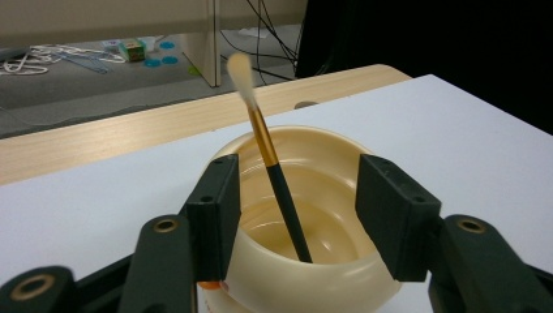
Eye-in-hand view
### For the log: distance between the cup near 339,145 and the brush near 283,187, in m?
0.045 m.

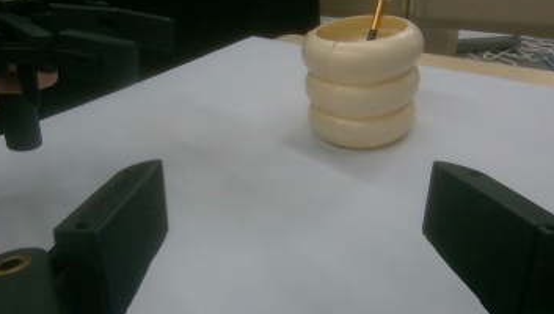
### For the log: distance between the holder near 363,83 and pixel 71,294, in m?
0.257 m.

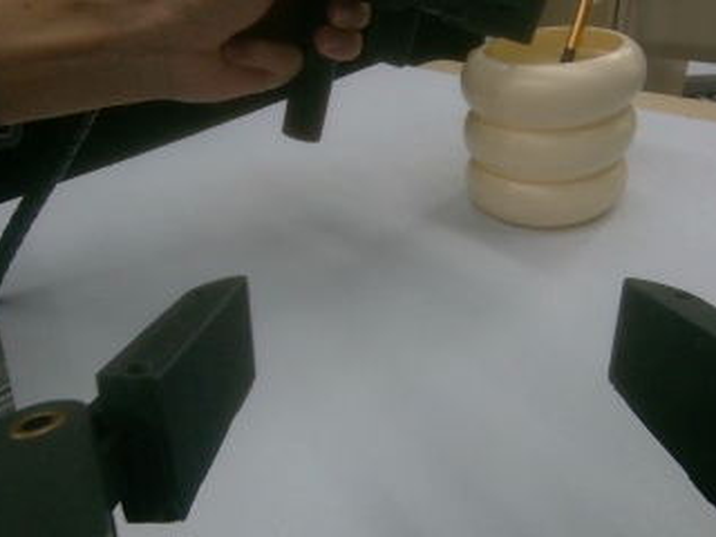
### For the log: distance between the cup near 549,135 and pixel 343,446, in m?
0.193 m.

